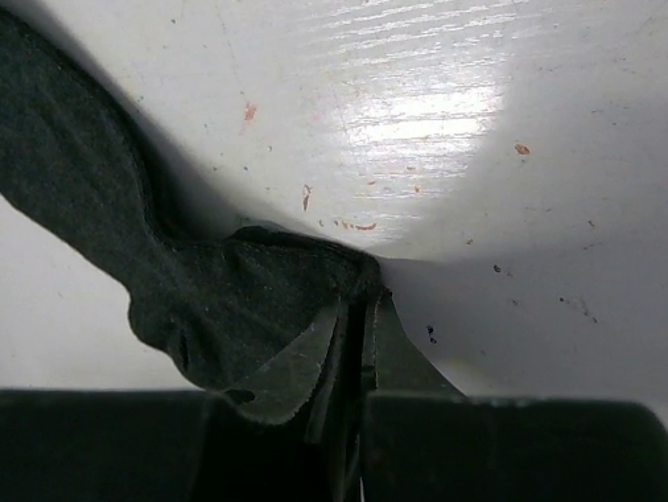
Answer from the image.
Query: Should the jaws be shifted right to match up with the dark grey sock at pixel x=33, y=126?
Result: No.
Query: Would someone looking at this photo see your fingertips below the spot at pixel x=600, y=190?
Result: Yes.
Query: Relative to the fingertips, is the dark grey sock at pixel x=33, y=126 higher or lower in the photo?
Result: Higher.
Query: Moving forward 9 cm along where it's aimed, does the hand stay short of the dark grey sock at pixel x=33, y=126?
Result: No.
